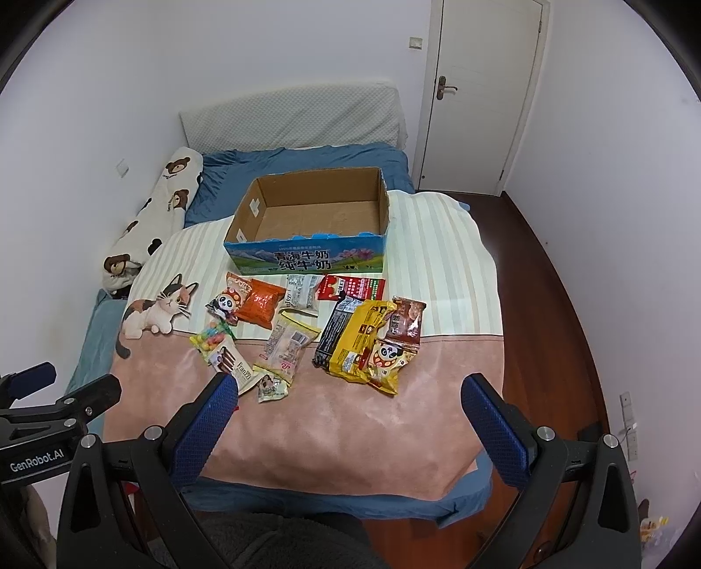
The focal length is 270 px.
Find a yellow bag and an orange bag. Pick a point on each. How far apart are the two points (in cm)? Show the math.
Yellow bag: pixel (356, 342), depth ≈ 49.0 cm
Orange bag: pixel (259, 307), depth ≈ 55.6 cm
Difference across the image ≈ 21.4 cm
Depth difference = 55.6 - 49.0 = 6.6 cm
Straight-line distance = sqrt(difference across the image^2 + depth difference^2) = sqrt(21.4^2 + 6.6^2) = 22.4 cm
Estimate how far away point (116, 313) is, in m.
0.89
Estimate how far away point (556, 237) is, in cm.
156.7
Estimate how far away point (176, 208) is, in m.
1.23
